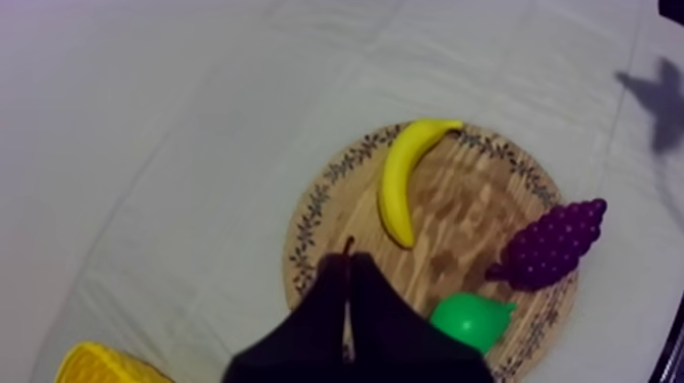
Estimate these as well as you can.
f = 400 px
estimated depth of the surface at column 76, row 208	0.467 m.
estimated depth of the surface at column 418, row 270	0.420 m.
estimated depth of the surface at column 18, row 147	0.355 m.
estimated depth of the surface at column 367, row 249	0.439 m.
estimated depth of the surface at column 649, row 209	0.369 m.
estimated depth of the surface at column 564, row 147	0.426 m.
